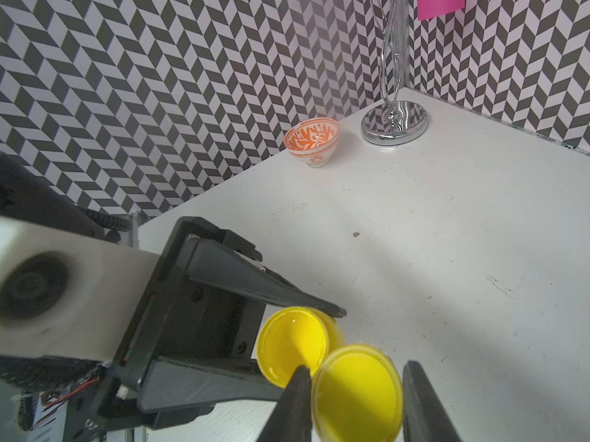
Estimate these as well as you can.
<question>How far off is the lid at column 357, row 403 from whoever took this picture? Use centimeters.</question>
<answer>8.9</answer>
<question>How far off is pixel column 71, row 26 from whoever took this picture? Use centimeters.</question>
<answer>47.0</answer>
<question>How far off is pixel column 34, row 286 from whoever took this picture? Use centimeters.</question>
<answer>10.0</answer>
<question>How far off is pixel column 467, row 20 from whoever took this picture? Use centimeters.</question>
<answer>46.3</answer>
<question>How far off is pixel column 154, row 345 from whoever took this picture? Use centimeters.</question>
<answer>13.5</answer>
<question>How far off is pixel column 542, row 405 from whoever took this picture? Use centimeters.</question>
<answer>20.0</answer>
